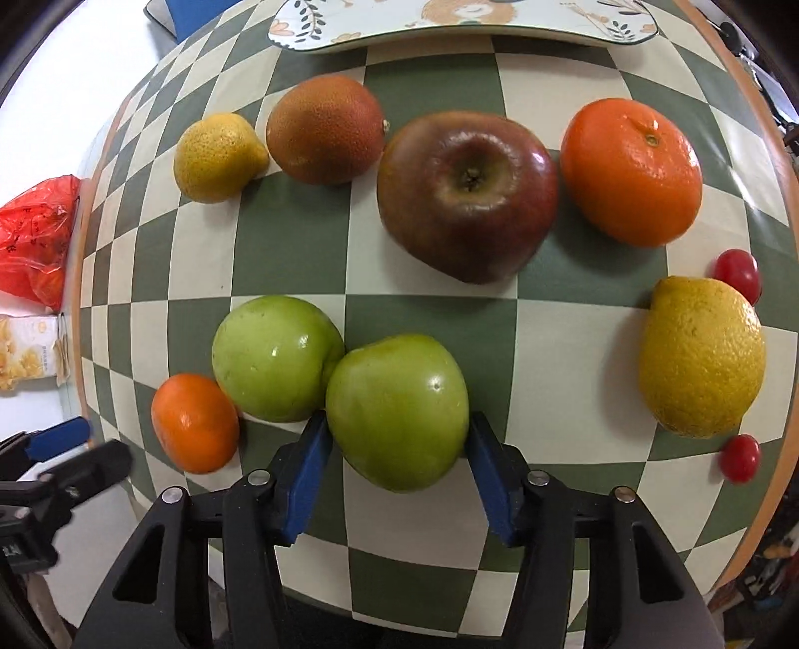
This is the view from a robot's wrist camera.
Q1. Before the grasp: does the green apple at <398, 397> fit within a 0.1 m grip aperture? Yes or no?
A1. yes

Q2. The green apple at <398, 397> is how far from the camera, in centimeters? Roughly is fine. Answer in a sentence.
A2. The green apple at <398, 397> lies at roughly 9 cm from the camera.

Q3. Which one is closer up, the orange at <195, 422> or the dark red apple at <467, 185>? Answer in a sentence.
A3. Between the dark red apple at <467, 185> and the orange at <195, 422>, the nearer to the camera turns out to be the dark red apple.

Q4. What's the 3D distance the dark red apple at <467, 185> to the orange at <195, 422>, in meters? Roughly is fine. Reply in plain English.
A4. Straight-line distance, the dark red apple at <467, 185> to the orange at <195, 422>: 0.16 m.

